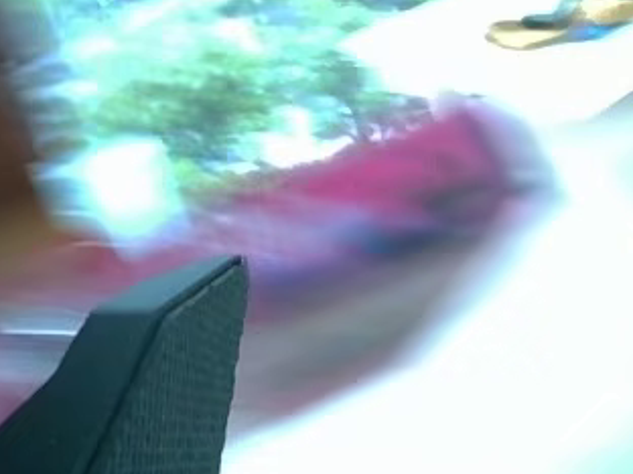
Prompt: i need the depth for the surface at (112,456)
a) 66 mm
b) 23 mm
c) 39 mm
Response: a

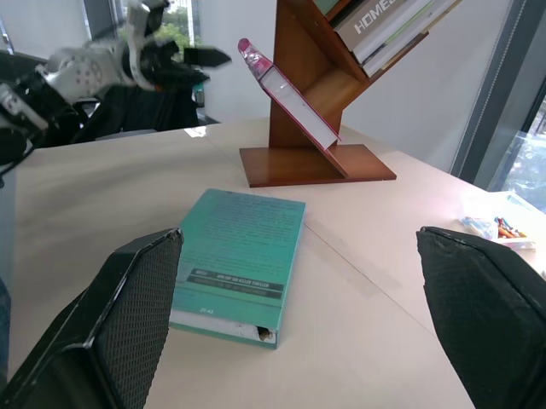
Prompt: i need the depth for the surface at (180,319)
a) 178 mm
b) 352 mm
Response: b

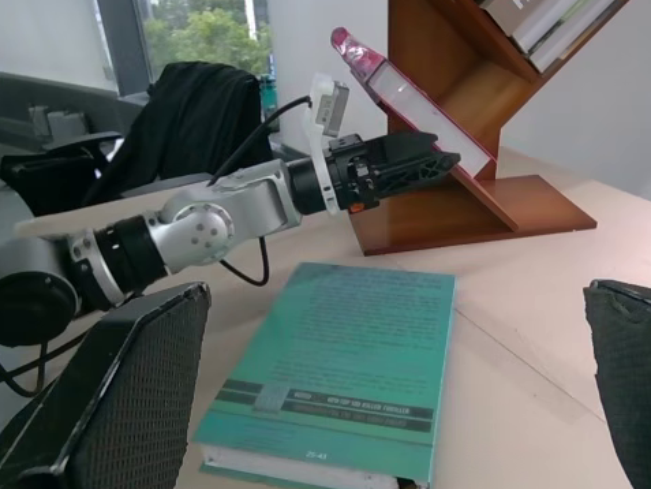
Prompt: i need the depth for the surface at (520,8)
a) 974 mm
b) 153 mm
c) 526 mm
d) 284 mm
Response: c

